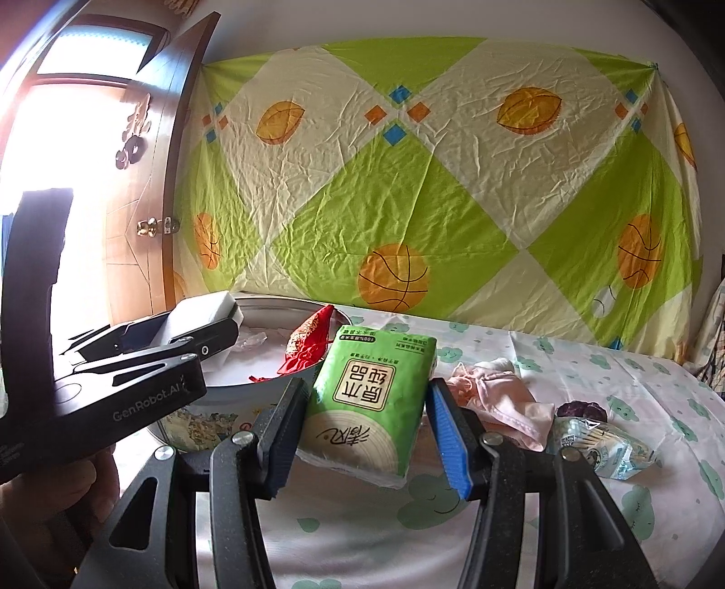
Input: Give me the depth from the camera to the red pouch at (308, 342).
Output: The red pouch at (308, 342) sits about 300 millimetres away.
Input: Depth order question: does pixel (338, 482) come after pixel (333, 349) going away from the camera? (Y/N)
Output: Y.
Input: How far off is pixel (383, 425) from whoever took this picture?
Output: Estimated at 97 millimetres.
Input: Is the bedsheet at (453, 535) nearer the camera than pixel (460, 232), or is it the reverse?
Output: The bedsheet at (453, 535) is the nearer one.
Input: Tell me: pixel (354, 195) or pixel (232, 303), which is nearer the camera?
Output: Pixel (232, 303) is closer to the camera.
